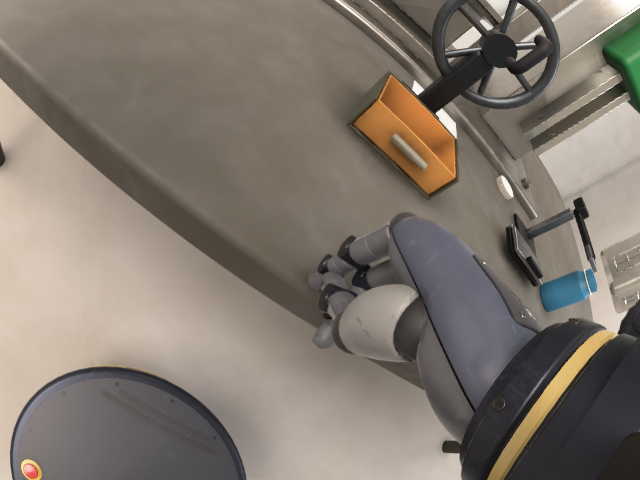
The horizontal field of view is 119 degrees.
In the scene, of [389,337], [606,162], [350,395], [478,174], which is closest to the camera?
[389,337]

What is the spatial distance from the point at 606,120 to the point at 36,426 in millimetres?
4521

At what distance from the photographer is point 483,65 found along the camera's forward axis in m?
0.343

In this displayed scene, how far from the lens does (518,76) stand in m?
0.340

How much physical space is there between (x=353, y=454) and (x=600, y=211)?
3696 millimetres

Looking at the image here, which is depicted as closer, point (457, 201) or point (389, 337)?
point (389, 337)

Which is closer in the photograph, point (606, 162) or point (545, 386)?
point (545, 386)

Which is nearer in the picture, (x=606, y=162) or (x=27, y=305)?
(x=27, y=305)

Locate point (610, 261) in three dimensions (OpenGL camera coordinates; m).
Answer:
(1.059, -0.078, -0.761)

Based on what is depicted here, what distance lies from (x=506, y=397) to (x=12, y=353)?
3.309ft

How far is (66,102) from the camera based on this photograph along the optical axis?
0.153 metres

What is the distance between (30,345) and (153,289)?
427 mm

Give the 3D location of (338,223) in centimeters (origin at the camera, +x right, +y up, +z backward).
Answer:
(1.6, 1.4, -25.8)

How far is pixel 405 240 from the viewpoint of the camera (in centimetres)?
11.9

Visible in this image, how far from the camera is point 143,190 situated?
0.191 metres

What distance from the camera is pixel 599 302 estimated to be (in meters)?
2.066

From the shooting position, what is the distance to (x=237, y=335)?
3.004 feet

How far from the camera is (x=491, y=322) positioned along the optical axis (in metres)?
0.073

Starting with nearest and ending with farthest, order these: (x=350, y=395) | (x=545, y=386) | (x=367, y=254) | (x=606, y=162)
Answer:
1. (x=545, y=386)
2. (x=367, y=254)
3. (x=350, y=395)
4. (x=606, y=162)

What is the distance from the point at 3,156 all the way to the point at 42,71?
945 mm

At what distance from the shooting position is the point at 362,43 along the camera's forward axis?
1.589 feet

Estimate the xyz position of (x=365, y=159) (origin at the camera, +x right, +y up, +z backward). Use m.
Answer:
(0.049, 0.087, -0.320)

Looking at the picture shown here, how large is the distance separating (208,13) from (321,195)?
266 millimetres
